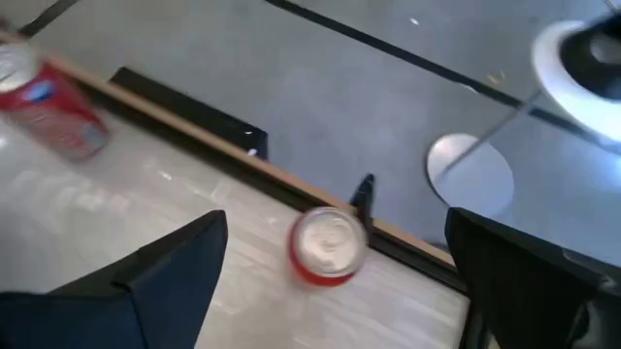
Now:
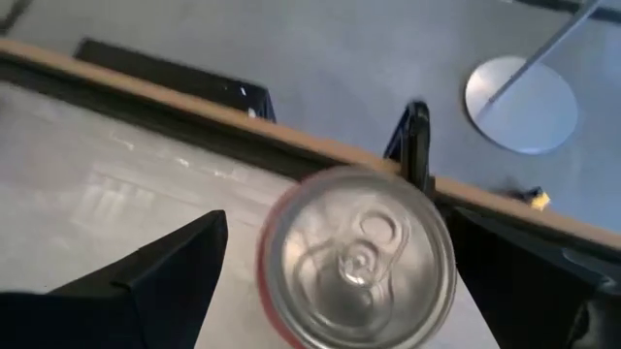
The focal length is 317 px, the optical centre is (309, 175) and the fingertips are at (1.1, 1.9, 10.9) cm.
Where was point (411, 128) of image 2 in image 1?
[365, 189]
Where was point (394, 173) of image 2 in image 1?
[352, 213]
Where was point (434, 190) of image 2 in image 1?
[372, 226]
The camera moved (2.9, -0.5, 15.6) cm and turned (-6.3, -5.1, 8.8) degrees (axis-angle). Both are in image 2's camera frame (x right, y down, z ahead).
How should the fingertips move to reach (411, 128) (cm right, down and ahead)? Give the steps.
Match in image 1: (365, 189)
Lens distortion: small, but there's too little parallax to triangulate reliably
Estimated depth ≈ 21.2 cm
Right of the camera = (x - centre x) * depth / focal length = (411 - 309) * 21.2 / 317 = 6.8 cm
Down from the camera = (y - centre y) * depth / focal length = (128 - 175) * 21.2 / 317 = -3.1 cm
From the fingertips = (right, down, depth) - fingertips = (6.8, -3.1, 21.2) - (1.1, 1.9, 10.9) = (5.7, -5.0, 10.3) cm
Is that point where the fingertips would close? no
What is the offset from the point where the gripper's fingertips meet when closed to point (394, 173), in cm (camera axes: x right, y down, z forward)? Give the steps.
Match in image 1: (352, 213)
Lens distortion: small
Corrected for the turn = (352, 213) rotated by (6.3, 5.1, -8.8) degrees = (383, 169)
Parallax in x = 383 - 394 = -11 px
Pixels from centre = 383 - 309 = 74 px
Depth = (focal length * move right - pixels from centre * move ahead) / parallax = (317 * 2.9 - 74 * 15.6) / (-11) = (919.3 - 1154.4) / (-11) = -235.1 / (-11) = 21.4 cm
Right of the camera = (x - centre x) * depth / focal length = (394 - 309) * 21.4 / 317 = 5.7 cm
Down from the camera = (y - centre y) * depth / focal length = (173 - 175) * 21.4 / 317 = -0.1 cm
From the fingertips = (right, down, depth) - fingertips = (5.7, -0.1, 21.4) - (1.1, 1.9, 10.9) = (4.6, -2.0, 10.5) cm
Is that point where the fingertips would close? no
